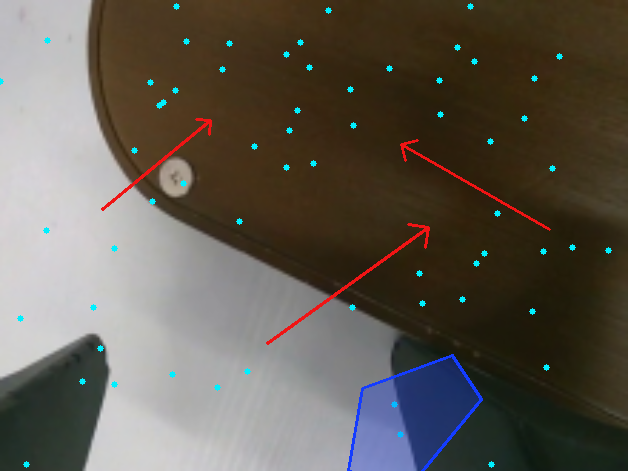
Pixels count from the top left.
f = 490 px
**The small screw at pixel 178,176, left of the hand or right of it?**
left

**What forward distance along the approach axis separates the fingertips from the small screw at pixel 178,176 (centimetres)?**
4.6

